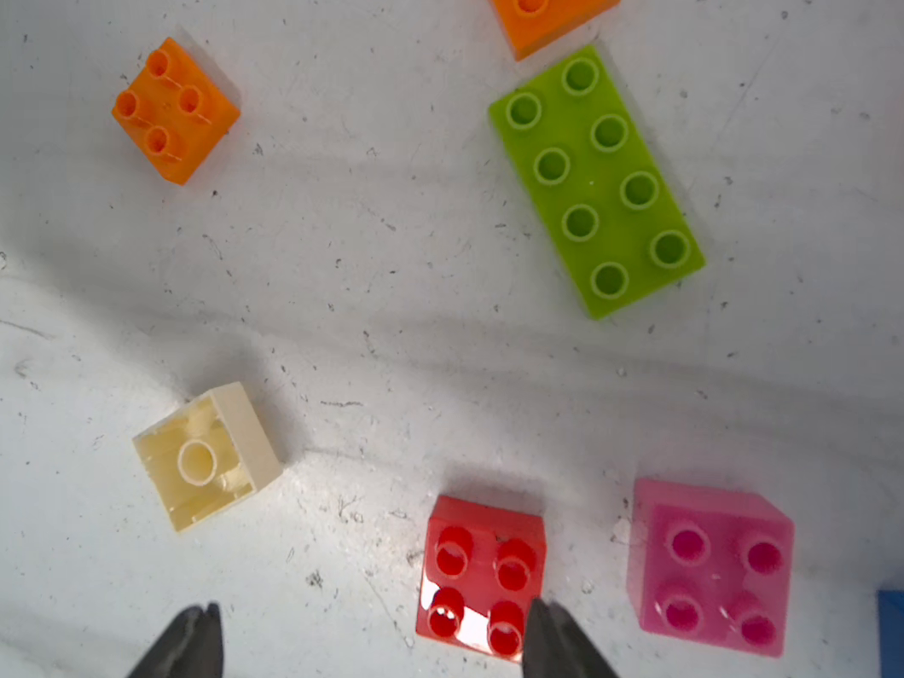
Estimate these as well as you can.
(1) How close are the fingertips to the red square studded plastic brick at pixel <478, 570>, distance-wise? (in inches) No need to be exact. Just the number.
Solution: 3
(2) Which direction and how far sideways to align the fingertips with the pink square plastic brick at pixel <713, 567>? (in inches) No need to be exact. Just the number. Use signs: + is right.
Solution: +3
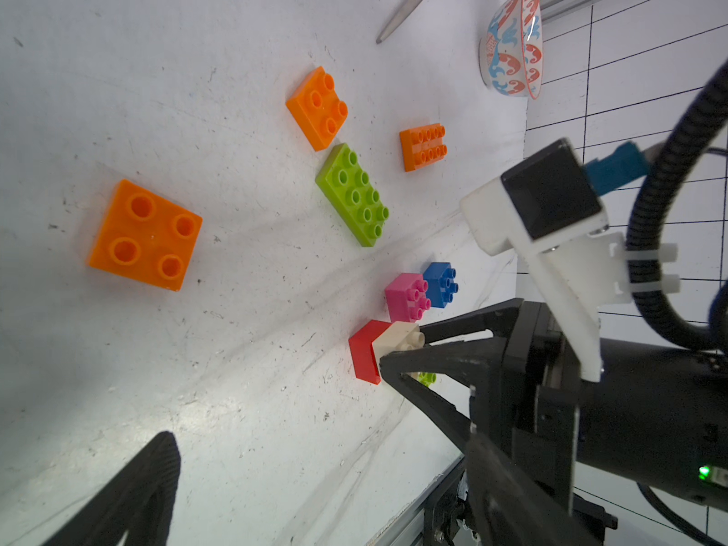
(3) How close are the fingertips to the flat orange brick, distance-wise? (in inches) No need to be exact. Just the number.
Solution: 4
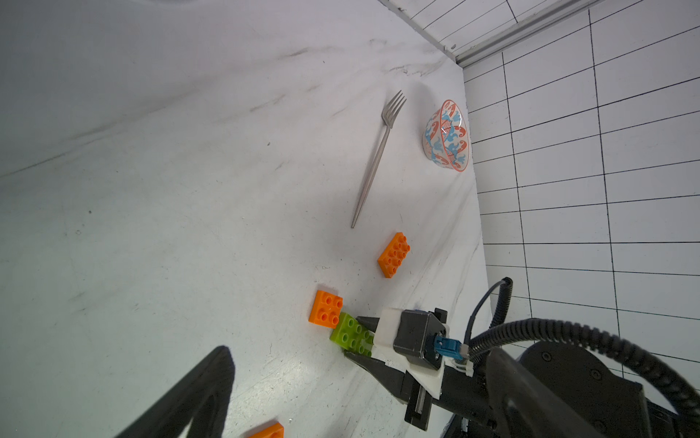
(4) How close are the fingertips to the long flat orange brick, distance-wise? (in inches) No need to be exact. Just the number.
Solution: 10
